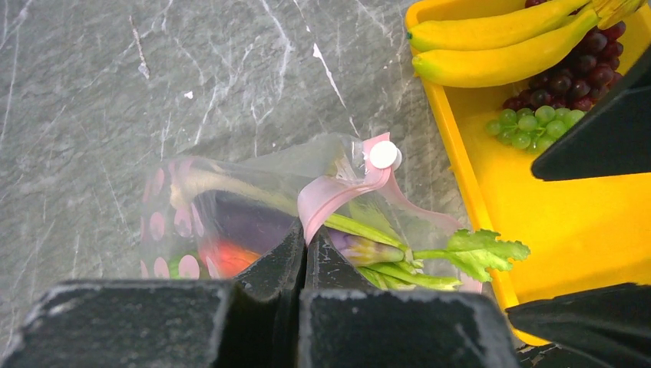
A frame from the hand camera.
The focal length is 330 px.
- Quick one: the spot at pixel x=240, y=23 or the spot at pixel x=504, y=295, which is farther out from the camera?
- That would be the spot at pixel x=240, y=23.
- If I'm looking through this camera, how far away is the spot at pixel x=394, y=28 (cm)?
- Estimated at 43.2 centimeters.
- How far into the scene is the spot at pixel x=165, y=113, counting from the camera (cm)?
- I'd estimate 43.3 centimeters.
